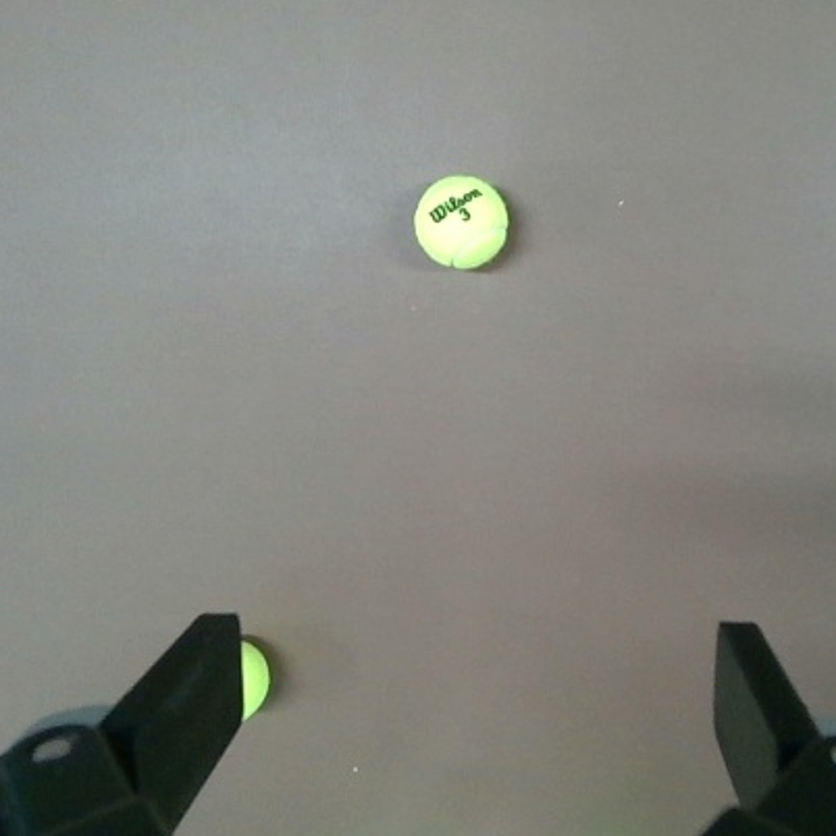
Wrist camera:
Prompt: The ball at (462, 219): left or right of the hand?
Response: Left.

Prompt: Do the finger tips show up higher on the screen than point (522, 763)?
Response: Yes.

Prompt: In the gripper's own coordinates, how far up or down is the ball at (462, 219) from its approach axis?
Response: 12.8 cm up.

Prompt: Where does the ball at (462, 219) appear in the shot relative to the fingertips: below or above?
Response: Above.

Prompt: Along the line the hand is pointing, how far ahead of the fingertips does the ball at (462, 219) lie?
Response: 42.6 cm.

